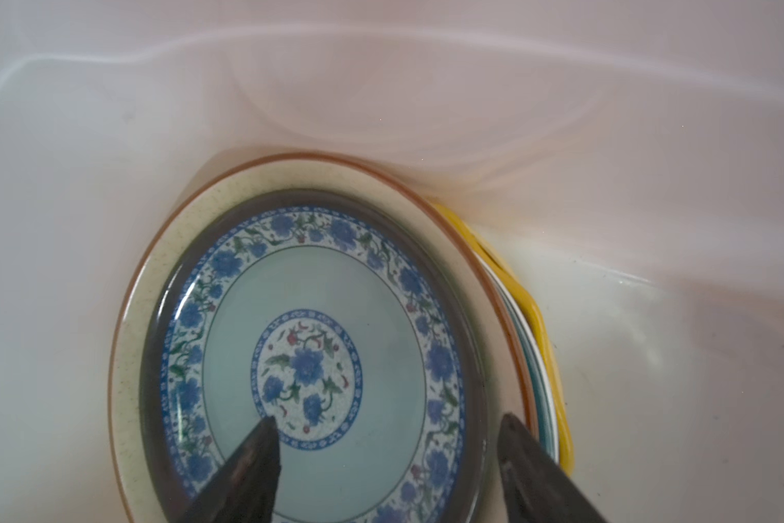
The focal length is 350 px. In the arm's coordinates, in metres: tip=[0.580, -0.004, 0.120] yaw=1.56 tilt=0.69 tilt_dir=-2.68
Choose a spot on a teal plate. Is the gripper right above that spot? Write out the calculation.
Teal plate: at (311, 364)
Where the gripper would land: (418, 394)
Error right in the picture ≈ -0.047 m
Error up in the picture ≈ 0.007 m
Picture right, in the arm's axes = (cos(yaw), sin(yaw)) = (cos(1.56), sin(1.56)) = (0.011, 1.000)
Picture up, in the arm's axes = (-sin(yaw), cos(yaw)) = (-1.000, 0.011)
Move = error right × picture right + error up × picture up = -0.047 × (0.011, 1.000) + 0.007 × (-1.000, 0.011) = (-0.008, -0.047) m
New position = tip + move = (0.580, -0.004) + (-0.008, -0.047) = (0.572, -0.051) m
Distance to move = √((-0.008)² + (-0.047)²) = 0.048 m
Lined up (within 0.02 m)? 0.048 ≥ 0.02, so no
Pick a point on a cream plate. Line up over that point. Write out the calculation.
Cream plate: at (129, 364)
Where the gripper would land: (418, 394)
Error right in the picture ≈ -0.131 m
Error up in the picture ≈ 0.006 m
Picture right, in the arm's axes = (cos(yaw), sin(yaw)) = (cos(1.56), sin(1.56)) = (0.011, 1.000)
Picture up, in the arm's axes = (-sin(yaw), cos(yaw)) = (-1.000, 0.011)
Move = error right × picture right + error up × picture up = -0.131 × (0.011, 1.000) + 0.006 × (-1.000, 0.011) = (-0.007, -0.131) m
New position = tip + move = (0.580, -0.004) + (-0.007, -0.131) = (0.573, -0.135) m
Distance to move = √((-0.007)² + (-0.131)²) = 0.131 m
Lined up before moving (within 0.02 m)? 0.131 ≥ 0.02, so no
